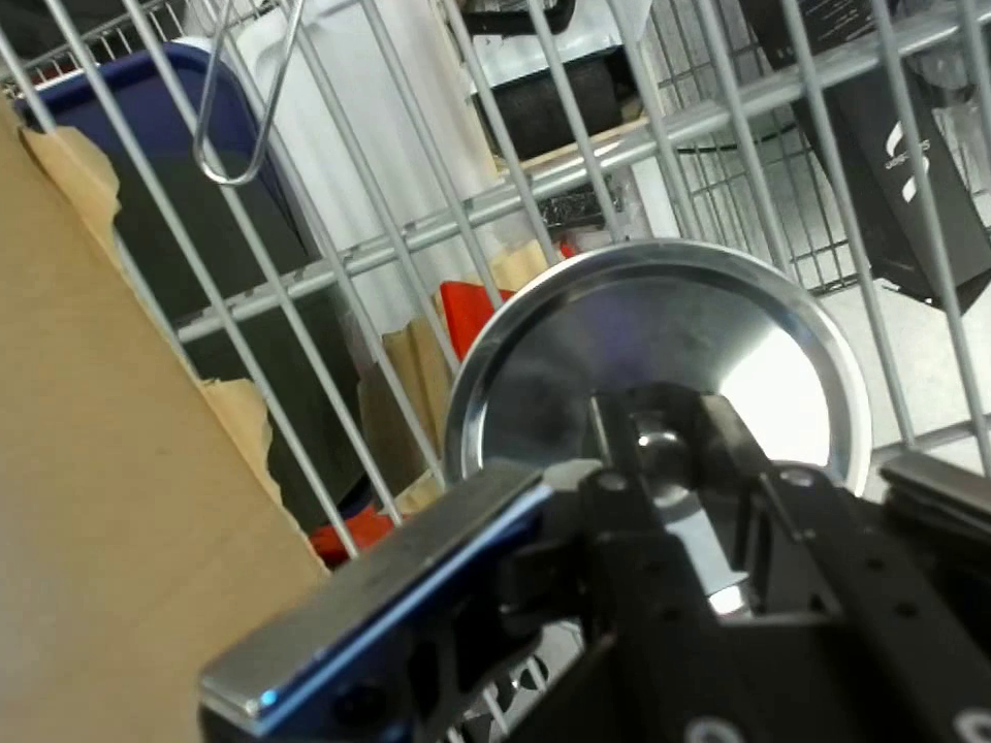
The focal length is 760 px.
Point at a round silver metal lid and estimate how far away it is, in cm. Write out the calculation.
Pixel: (661, 311)
Opposite edges: (466, 358), (858, 369)
Apparent span = √((858 − 466)² + (369 − 358)²) = 392 px
Real span ≈ 9.6 cm
Distance = focal length × real span / apparent span = 760 × 9.6 / 392 = 18.6 cm
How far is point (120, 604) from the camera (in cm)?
20.2
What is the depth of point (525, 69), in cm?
54.2
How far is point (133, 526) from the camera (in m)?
0.212
